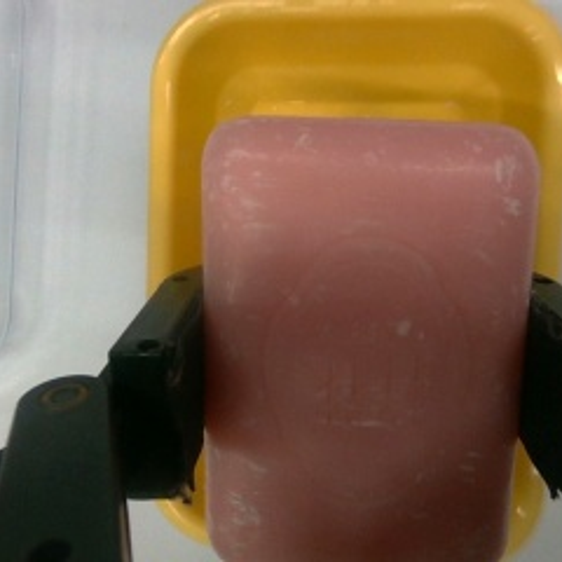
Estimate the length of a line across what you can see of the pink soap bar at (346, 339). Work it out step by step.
True size ≈ 4.5 cm
Edge pixels: (207, 339), (523, 339)
Size in the image = 523 − 207 = 316 px
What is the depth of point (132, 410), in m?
0.07
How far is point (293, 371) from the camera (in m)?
0.07
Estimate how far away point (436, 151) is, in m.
0.07
